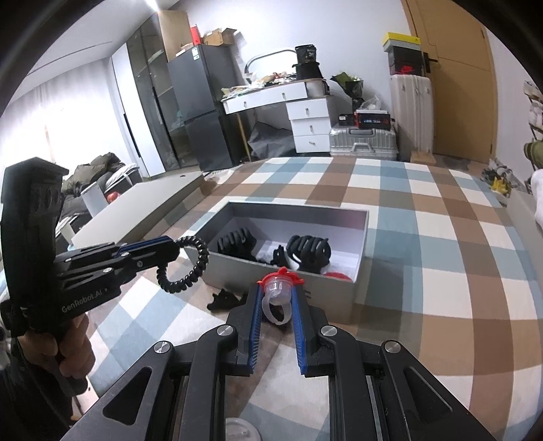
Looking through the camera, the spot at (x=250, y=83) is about 166.0 cm away.
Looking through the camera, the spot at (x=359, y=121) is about 117.3 cm away.
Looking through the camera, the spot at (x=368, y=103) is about 132.5 cm away.
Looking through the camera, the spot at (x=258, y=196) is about 42.1 cm away.
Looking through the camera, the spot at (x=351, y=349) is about 6.4 cm away.
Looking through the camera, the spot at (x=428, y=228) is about 24.8 cm away.
